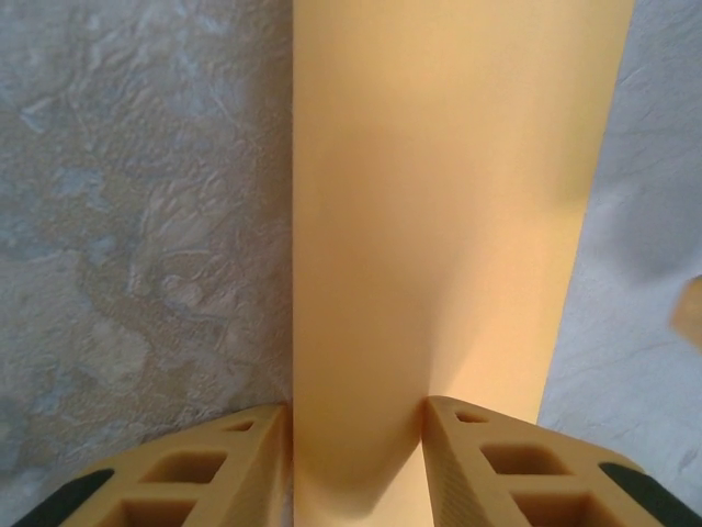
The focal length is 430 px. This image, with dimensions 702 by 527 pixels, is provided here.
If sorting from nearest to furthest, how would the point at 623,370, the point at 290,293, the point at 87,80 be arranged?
the point at 87,80 → the point at 290,293 → the point at 623,370

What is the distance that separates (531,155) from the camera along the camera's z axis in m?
0.088

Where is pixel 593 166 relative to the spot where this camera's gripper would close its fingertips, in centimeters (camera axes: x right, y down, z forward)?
(6.0, -5.7, 1.0)

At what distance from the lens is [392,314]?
0.268 ft

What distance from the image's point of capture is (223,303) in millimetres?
70

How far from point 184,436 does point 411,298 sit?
48mm

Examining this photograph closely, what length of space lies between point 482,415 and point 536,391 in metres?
0.055

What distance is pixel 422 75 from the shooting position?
70mm

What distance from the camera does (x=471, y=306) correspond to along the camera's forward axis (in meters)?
0.092

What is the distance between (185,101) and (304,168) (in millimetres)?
20

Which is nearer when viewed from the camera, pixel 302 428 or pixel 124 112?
pixel 124 112

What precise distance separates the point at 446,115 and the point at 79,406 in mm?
75

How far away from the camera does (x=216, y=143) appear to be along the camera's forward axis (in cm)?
6.2

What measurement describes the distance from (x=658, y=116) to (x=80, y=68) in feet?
0.452

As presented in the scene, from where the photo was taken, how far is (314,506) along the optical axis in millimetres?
94

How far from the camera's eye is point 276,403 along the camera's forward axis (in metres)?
0.082

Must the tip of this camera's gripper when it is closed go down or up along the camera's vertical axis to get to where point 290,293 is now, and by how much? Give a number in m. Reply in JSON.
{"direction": "up", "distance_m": 0.028}

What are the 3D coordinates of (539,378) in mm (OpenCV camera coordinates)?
(56, 34, 123)

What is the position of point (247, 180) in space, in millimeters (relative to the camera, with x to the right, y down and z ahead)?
(-15, -12, 66)

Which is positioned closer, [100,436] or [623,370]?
[100,436]

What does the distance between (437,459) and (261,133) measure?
0.215 feet

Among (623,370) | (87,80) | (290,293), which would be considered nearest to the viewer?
(87,80)

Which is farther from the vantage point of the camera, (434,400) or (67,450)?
(434,400)

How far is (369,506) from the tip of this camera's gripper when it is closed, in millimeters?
22

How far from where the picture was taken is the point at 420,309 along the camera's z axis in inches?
3.32

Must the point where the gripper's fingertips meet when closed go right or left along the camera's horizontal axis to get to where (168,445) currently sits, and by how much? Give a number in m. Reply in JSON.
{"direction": "left", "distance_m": 0.031}

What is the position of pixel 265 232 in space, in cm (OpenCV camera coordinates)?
(-1.3, -0.5, 7.0)
